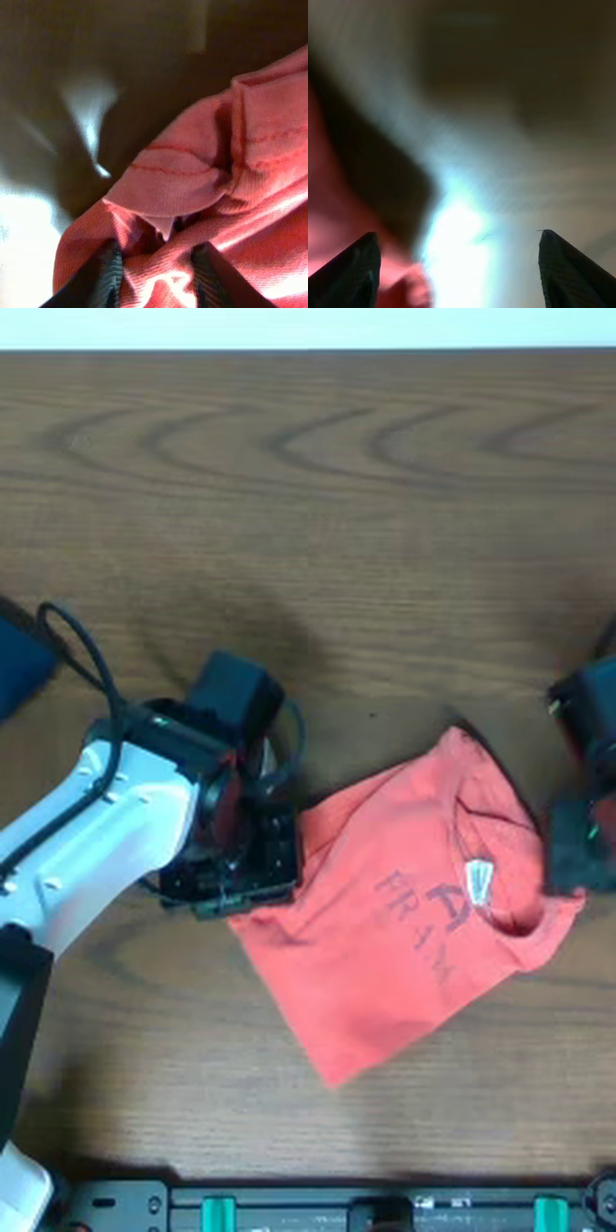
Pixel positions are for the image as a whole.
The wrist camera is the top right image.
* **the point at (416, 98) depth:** 125mm
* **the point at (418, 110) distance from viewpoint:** 127mm
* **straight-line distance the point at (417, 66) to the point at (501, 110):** 42mm
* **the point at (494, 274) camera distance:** 157mm
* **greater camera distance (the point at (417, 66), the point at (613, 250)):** the point at (613, 250)
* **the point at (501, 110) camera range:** 128mm
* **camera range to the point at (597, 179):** 139mm
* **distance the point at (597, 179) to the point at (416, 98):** 97mm
